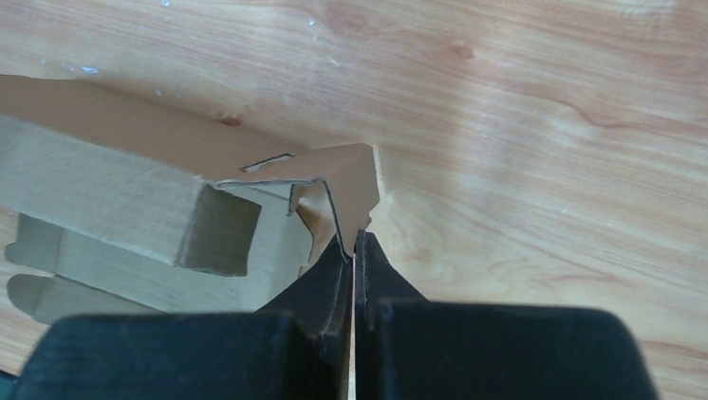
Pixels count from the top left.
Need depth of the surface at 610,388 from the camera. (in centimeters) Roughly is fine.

3 centimeters from the camera.

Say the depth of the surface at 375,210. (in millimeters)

Close to 187 millimeters.

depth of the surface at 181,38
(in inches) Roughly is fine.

About 7 inches.

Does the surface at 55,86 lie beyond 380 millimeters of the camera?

No

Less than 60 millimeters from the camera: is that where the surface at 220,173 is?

No

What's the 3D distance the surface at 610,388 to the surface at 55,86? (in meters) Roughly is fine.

Approximately 0.21 meters.

